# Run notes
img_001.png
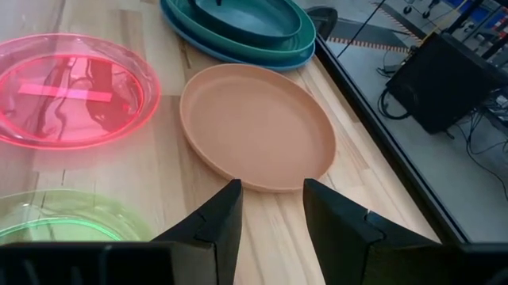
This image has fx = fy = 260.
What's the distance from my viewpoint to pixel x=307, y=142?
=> Close to 32.2 centimetres.
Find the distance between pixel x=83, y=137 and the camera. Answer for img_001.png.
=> Estimated at 22.9 centimetres.
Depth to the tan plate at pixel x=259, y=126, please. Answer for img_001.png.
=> Maybe 31.1 centimetres.
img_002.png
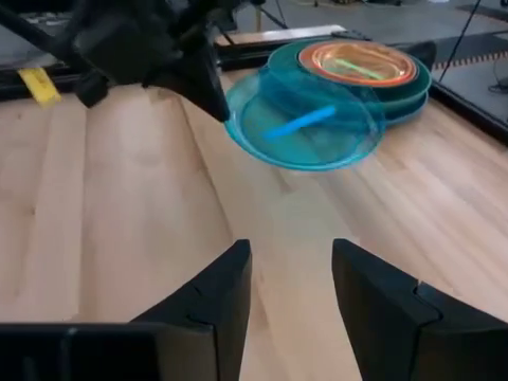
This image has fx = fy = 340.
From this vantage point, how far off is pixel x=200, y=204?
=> 36.5 centimetres from the camera.
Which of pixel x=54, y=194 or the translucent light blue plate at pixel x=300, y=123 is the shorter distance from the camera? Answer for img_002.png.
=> I'd say pixel x=54, y=194.
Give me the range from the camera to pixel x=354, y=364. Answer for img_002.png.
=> 24.2 centimetres, roughly.
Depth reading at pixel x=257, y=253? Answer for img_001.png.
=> Somewhere near 21.7 centimetres.
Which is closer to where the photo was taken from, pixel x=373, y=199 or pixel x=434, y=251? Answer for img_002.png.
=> I'd say pixel x=434, y=251.
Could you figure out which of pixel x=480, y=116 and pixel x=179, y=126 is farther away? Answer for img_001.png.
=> My answer is pixel x=480, y=116.
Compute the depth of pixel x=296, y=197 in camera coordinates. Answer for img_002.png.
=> Estimated at 37.3 centimetres.
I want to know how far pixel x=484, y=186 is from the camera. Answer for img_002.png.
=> It's about 38.6 centimetres away.
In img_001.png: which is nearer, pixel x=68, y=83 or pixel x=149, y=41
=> Pixel x=68, y=83 is closest.
